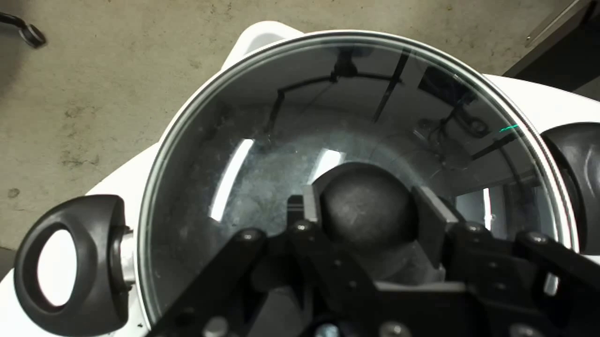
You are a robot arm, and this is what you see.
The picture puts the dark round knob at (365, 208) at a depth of 15.9cm.
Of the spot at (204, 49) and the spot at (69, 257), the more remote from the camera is the spot at (204, 49).
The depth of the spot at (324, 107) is 23.9cm.
